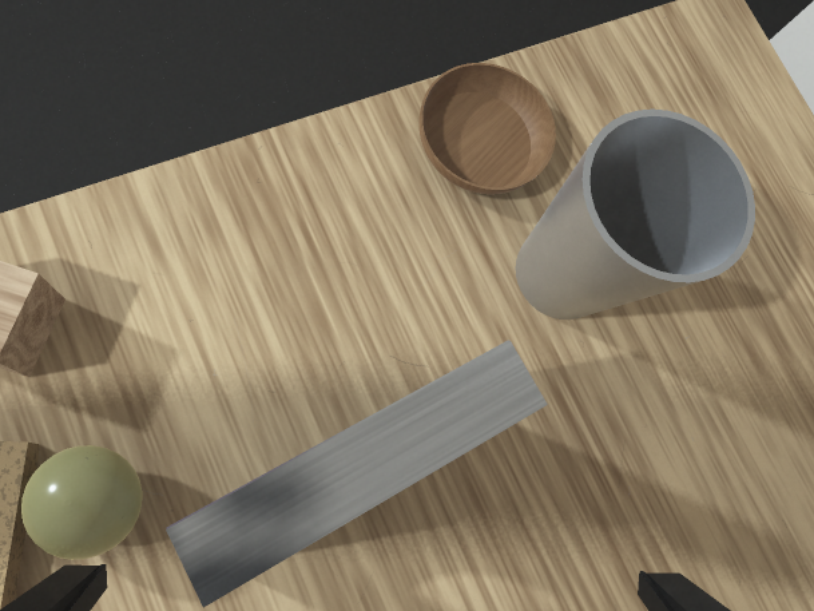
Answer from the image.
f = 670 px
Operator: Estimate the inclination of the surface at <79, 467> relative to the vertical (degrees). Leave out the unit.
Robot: 53
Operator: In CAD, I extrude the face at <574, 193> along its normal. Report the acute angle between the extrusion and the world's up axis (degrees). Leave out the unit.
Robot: 84
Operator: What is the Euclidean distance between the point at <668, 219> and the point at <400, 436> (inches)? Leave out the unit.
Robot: 6.8
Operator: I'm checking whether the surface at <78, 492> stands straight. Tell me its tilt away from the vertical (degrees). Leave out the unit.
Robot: 78
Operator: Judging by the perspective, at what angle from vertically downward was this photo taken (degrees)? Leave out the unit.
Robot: 19
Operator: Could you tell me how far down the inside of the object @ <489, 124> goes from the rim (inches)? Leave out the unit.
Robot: 0.6
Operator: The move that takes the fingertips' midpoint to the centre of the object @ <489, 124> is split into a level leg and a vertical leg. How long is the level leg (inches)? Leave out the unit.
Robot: 8.3
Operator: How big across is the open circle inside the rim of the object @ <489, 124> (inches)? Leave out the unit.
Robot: 2.7
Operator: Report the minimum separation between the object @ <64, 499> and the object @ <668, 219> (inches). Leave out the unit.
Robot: 7.6
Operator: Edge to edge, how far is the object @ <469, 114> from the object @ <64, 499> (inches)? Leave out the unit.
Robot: 7.7
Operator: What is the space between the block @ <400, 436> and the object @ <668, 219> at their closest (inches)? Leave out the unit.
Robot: 2.2
